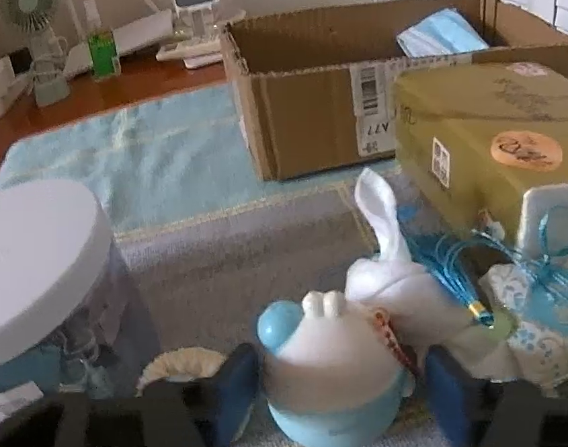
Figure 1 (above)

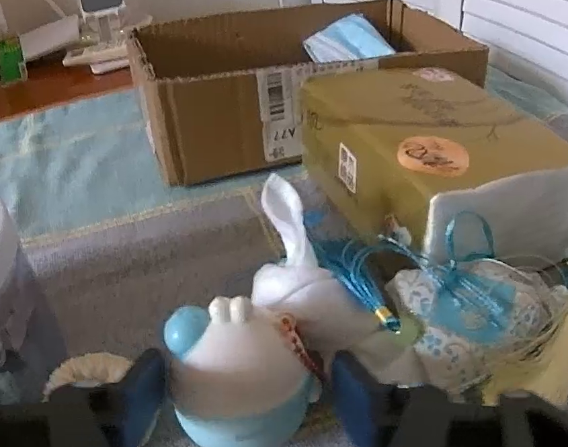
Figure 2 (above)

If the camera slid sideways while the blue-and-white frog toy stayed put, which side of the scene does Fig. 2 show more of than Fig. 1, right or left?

Right.

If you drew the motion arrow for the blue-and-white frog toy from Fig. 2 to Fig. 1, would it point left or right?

Right.

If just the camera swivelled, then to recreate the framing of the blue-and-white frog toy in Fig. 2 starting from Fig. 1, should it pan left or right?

Right.

